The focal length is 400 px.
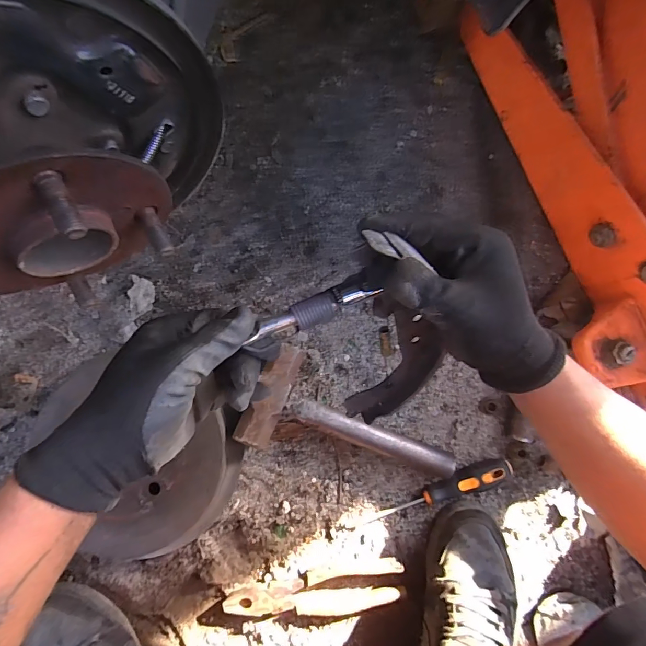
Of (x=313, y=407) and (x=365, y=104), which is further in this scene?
(x=365, y=104)

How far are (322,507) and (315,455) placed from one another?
64mm

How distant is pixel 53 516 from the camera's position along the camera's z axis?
209mm

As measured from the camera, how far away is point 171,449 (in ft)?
0.816

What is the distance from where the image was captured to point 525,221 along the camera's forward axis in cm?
53.8

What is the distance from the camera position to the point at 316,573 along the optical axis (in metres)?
0.474

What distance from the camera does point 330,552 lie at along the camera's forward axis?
487 millimetres

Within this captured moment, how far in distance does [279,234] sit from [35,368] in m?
0.354

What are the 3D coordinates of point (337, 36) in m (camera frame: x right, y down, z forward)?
(0.021, -0.405, 0.561)

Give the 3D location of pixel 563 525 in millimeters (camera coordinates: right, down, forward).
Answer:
(303, 255, 499)

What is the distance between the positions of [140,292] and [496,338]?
1.413 feet

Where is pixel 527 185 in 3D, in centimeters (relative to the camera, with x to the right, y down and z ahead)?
(27.7, -18.6, 53.6)

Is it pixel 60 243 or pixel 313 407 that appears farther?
pixel 313 407

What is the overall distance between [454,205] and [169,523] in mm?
532

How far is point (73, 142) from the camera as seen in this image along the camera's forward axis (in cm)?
23.8

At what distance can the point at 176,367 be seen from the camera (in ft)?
0.731

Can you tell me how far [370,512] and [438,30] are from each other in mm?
633

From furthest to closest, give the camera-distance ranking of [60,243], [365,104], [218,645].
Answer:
[365,104]
[218,645]
[60,243]

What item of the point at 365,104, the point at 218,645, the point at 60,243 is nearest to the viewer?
the point at 60,243

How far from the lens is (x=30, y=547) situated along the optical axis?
0.201 metres

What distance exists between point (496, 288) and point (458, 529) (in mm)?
350

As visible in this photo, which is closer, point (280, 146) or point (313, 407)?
point (313, 407)

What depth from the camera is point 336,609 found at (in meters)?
0.477
